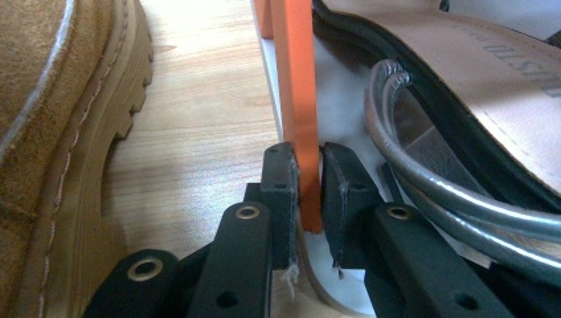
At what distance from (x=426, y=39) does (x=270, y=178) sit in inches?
2.78

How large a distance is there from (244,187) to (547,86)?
10.3 centimetres

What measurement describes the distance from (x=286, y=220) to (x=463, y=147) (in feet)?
0.158

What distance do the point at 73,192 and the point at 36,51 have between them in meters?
0.039

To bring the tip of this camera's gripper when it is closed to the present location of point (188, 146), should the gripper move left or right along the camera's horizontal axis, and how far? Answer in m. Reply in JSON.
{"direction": "left", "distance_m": 0.053}

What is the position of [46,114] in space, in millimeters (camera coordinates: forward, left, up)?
(67, 55, 11)

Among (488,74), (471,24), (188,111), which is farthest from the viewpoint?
(188,111)

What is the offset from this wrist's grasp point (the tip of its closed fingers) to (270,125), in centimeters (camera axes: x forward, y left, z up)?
(2.9, 1.5, 2.4)

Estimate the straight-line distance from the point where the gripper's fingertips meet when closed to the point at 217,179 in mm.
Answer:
40

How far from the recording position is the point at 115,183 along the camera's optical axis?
4.98 inches

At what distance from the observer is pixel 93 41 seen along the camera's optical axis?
101 millimetres

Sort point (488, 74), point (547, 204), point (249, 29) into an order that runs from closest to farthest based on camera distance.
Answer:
point (547, 204), point (488, 74), point (249, 29)

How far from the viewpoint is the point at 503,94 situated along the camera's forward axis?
71mm

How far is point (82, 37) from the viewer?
3.56 inches

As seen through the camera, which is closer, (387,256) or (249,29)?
(387,256)

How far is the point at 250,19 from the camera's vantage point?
0.617 feet

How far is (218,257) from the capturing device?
0.186 feet

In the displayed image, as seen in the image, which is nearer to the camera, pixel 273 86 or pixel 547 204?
pixel 547 204

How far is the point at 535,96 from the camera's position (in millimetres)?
70

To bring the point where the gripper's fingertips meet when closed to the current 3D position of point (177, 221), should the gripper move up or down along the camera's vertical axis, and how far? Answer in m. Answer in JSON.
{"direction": "down", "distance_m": 0.018}

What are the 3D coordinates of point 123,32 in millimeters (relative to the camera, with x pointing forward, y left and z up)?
(134, 74, 60)

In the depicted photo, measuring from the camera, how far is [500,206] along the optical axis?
47 millimetres

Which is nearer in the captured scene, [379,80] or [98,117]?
[379,80]

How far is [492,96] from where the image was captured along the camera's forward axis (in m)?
0.071

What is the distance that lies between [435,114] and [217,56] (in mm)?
130

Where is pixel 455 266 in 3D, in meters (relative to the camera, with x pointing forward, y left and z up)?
(0.053, -0.033, -0.020)

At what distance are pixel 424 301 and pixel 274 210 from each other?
0.124 ft
